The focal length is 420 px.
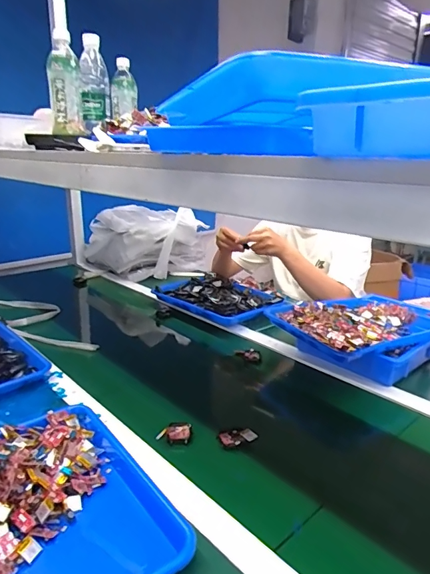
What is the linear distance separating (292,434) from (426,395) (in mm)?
290

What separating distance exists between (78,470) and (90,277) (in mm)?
978

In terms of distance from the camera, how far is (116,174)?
0.539 m

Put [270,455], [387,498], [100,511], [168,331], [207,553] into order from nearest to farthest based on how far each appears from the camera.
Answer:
1. [207,553]
2. [100,511]
3. [387,498]
4. [270,455]
5. [168,331]

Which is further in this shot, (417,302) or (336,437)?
(417,302)

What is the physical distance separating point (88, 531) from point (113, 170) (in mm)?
437

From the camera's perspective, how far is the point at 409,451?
0.776 m

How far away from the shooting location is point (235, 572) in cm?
43.7

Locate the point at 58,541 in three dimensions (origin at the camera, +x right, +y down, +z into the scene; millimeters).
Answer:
(-174, 284, 469)

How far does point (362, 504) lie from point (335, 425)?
148 mm

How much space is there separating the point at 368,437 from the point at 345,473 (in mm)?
87

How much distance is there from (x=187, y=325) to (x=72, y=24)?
108.9cm

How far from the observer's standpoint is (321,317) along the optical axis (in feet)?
2.853

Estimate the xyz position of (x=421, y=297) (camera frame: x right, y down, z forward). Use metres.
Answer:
(1.264, 0.063, 2.582)

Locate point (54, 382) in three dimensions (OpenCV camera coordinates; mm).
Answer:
(-298, 178, 784)

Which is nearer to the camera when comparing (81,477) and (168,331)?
(81,477)

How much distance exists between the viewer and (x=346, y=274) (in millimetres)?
1178

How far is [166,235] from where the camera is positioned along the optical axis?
52.59 inches

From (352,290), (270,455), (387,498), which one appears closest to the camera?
(387,498)

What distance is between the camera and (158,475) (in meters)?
0.689

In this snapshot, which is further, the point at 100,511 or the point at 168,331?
the point at 168,331

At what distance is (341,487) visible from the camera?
2.731 feet

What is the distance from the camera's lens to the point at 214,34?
2.220 meters
